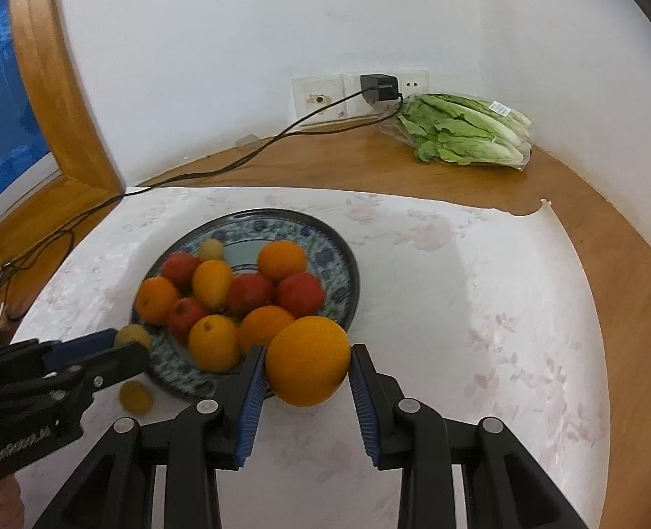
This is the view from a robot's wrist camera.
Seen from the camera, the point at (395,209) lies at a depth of 10.6 inches.
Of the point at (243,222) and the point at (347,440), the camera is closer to the point at (347,440).
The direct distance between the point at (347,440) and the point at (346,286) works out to 3.9 inches.
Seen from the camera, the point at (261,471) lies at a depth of 4.8 inches.
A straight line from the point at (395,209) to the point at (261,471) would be 9.6 inches long.
